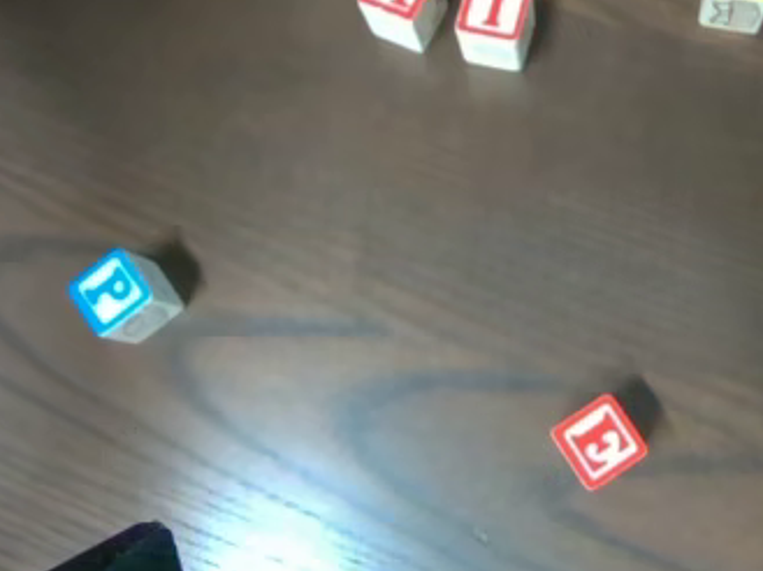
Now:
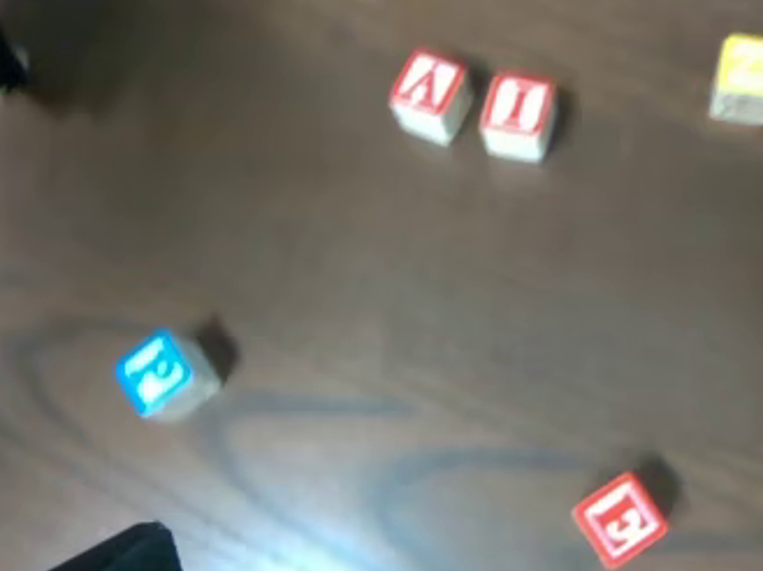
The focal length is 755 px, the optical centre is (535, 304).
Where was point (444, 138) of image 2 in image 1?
[417, 44]
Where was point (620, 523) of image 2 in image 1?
[599, 445]
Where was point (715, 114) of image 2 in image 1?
[704, 21]
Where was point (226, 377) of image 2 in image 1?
[188, 297]
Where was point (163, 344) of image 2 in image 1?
[119, 263]
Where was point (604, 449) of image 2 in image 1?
[583, 370]
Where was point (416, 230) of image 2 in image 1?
[387, 144]
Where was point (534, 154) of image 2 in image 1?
[513, 62]
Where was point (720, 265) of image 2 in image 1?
[706, 181]
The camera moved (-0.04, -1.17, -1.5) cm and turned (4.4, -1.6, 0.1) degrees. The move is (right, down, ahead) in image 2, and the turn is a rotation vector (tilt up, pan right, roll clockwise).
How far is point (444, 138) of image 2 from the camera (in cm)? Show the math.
Match in image 1: (417, 44)
Lens distortion: small
With the camera's turn undone = (417, 44) rotated by (-4.4, 1.6, -0.1) degrees = (441, 108)
Shift in y = 108 - 138 = -30 px
Pixels from centre = 108 - 304 = -196 px
Depth = (focal length × move down - pixels from centre × move ahead) / shift = (755 × (-1.17) - (-196) × (-1.5)) / (-30) = (-883.35 - 294) / (-30) = -1177.35 / (-30) = 39.2 cm
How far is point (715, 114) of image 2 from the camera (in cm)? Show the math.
Match in image 1: (704, 21)
Lens distortion: small
With the camera's turn undone = (704, 21) rotated by (-4.4, 1.6, -0.1) degrees = (721, 83)
Shift in y = 83 - 114 = -31 px
Pixels from centre = 83 - 304 = -221 px
Depth = (focal length × move down - pixels from centre × move ahead) / shift = (755 × (-1.17) - (-221) × (-1.5)) / (-31) = (-883.35 - 331.5) / (-31) = -1214.85 / (-31) = 39.2 cm
